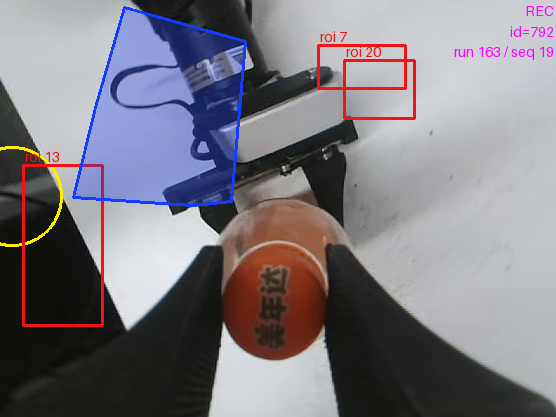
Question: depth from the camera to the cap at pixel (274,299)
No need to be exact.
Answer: The distance from the camera to the cap at pixel (274,299) is 0.11 m.

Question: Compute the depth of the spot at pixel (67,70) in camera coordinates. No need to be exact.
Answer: From the viewpoint of this photo, the spot at pixel (67,70) is 0.37 m away.

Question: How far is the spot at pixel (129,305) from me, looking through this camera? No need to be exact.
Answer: The spot at pixel (129,305) is at a depth of 0.36 m.

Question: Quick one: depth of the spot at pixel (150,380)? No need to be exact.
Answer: The range from the camera to the spot at pixel (150,380) is 0.06 m.

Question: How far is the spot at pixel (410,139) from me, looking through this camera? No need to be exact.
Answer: The camera sees the spot at pixel (410,139) at a depth of 0.34 m.

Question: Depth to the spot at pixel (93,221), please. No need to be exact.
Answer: The spot at pixel (93,221) sits 0.37 m from the camera.

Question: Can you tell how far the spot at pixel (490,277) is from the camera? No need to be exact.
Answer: The depth of the spot at pixel (490,277) is 0.34 m.

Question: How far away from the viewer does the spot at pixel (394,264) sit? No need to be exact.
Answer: From the lens, the spot at pixel (394,264) is about 0.34 m away.

